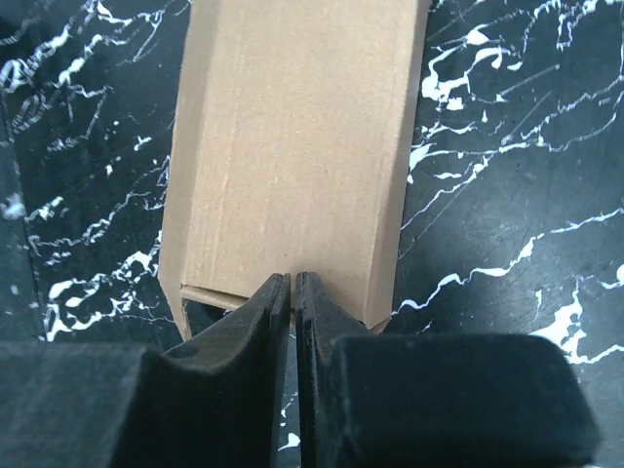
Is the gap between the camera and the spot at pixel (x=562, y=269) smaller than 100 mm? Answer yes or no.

no

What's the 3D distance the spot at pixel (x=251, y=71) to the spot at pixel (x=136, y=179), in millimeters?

137 mm

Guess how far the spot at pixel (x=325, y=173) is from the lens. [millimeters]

153 mm

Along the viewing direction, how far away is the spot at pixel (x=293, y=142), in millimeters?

160 mm

